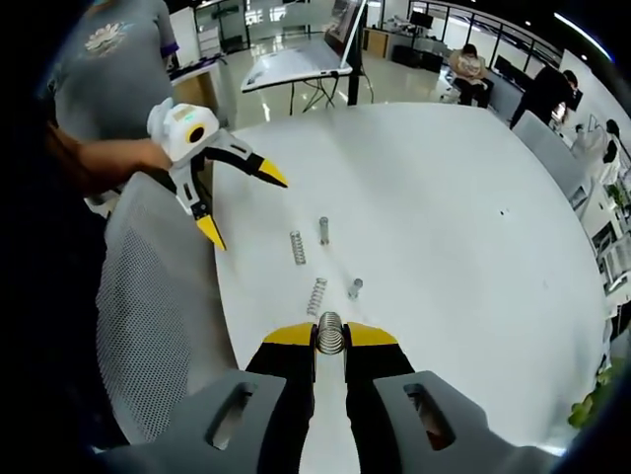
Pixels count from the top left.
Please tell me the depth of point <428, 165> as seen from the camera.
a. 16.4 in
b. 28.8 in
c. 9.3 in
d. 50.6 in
a. 16.4 in
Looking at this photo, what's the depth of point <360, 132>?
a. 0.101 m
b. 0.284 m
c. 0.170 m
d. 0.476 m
d. 0.476 m
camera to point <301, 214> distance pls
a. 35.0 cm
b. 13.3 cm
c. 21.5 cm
a. 35.0 cm
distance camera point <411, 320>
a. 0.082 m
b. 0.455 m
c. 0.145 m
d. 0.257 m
d. 0.257 m
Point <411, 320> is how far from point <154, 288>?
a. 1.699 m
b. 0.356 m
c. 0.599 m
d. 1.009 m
b. 0.356 m
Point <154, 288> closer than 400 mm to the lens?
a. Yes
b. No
a. Yes
